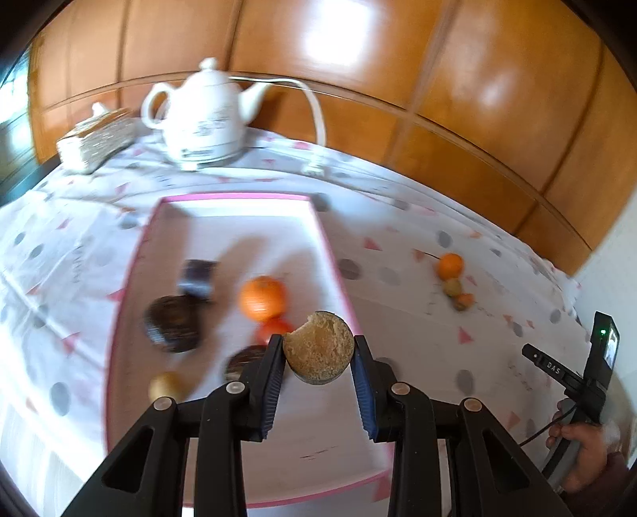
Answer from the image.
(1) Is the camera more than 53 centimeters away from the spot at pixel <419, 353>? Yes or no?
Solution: No.
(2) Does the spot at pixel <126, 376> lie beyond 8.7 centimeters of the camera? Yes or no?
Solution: Yes.
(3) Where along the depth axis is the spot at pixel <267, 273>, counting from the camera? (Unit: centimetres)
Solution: 23.3
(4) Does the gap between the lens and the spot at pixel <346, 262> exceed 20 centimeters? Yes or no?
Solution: Yes.
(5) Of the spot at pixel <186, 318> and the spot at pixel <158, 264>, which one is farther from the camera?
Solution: spot at pixel <158, 264>
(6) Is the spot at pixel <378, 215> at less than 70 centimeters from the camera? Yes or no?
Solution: Yes.
